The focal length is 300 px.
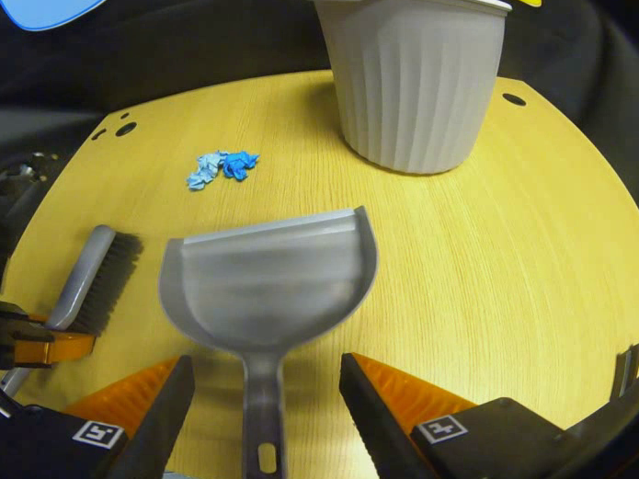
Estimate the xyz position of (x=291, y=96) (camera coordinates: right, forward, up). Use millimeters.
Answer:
(-37, 462, 287)

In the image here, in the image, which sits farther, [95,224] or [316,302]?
[95,224]

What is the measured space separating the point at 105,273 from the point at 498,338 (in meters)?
0.433

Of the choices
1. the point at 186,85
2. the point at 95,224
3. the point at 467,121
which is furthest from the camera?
the point at 186,85

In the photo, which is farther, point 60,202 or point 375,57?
point 60,202

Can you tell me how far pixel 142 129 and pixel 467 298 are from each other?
611 mm

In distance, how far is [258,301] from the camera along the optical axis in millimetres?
256

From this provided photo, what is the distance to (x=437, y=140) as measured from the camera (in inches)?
10.85

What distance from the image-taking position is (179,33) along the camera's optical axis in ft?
1.213

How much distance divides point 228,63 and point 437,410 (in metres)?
0.638

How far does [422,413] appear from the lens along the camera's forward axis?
88 mm

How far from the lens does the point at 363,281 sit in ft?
0.836

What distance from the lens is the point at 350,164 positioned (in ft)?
1.170

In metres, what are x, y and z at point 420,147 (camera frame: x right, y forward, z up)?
(0.113, 0.290, 0.109)

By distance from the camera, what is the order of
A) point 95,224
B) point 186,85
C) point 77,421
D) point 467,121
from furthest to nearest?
point 186,85 > point 95,224 > point 467,121 > point 77,421

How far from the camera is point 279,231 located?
0.948 feet

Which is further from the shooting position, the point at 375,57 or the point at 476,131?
the point at 476,131

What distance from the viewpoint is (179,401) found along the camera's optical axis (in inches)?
4.22

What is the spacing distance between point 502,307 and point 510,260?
58 mm

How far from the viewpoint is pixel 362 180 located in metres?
0.339

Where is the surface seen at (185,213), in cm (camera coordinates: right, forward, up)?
(-16.2, 32.9, 3.6)

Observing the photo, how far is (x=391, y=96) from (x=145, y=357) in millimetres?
371

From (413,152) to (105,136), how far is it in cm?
60.6
